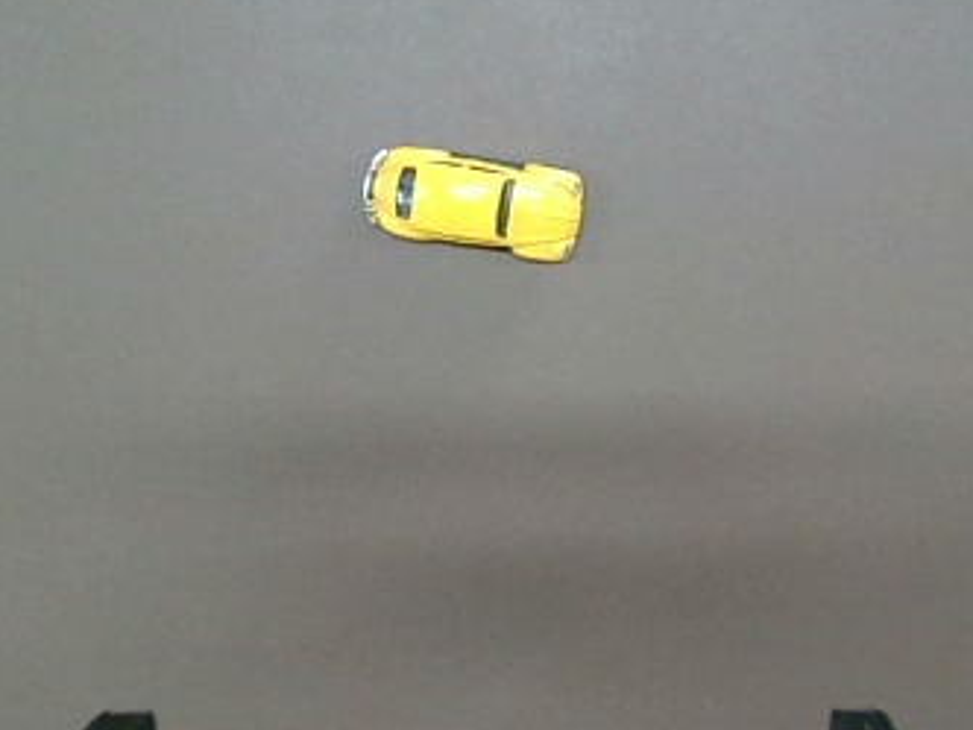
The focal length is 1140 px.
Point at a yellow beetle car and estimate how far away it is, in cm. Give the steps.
Pixel: (432, 197)
Edges: (363, 183), (580, 219)
Apparent size = √((580 - 363)² + (219 - 183)²) = 220 px
Actual size ≈ 11.1 cm
Distance = focal length × actual size / apparent size = 1140 × 11.1 / 220 = 57.5 cm
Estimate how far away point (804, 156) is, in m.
0.591
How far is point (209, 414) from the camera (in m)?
0.602
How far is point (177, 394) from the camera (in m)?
0.601
